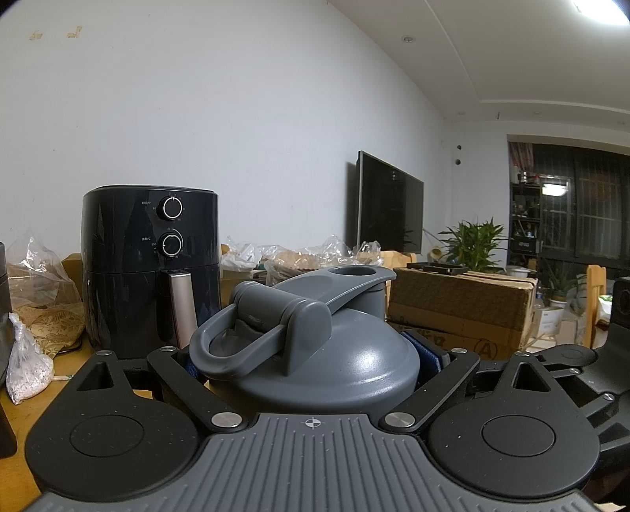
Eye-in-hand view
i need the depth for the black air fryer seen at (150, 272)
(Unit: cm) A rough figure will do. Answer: 40 centimeters
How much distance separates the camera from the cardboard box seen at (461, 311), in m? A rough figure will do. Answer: 0.40 meters
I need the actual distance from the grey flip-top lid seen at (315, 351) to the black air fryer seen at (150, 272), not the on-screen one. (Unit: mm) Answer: 395 millimeters
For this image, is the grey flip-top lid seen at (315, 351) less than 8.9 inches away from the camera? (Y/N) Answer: Y
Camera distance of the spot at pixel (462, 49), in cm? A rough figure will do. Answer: 151 centimeters
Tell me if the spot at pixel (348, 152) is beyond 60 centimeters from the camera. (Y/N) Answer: Y
